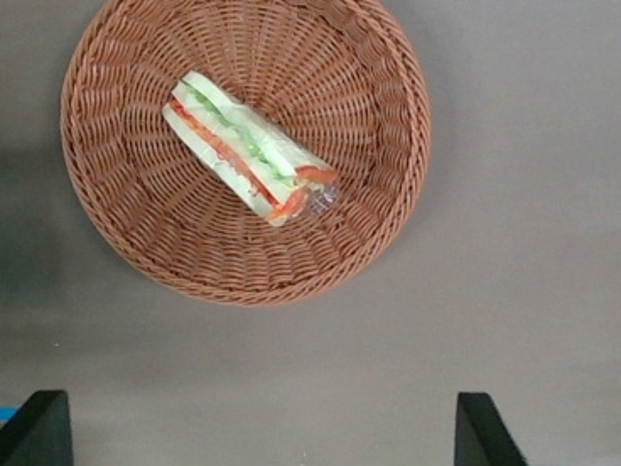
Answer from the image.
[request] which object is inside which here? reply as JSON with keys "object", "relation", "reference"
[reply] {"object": "sandwich", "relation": "in", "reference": "basket"}
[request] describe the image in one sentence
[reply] A wrapped sandwich with green and red filling lies in a round reddish-brown wicker basket on a plain grey surface, with two dark gripper fingers at the bottom edge.
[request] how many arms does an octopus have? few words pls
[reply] Eight arms
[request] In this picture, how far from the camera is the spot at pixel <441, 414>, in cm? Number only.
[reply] 67.9
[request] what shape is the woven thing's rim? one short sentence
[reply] The rim is round.
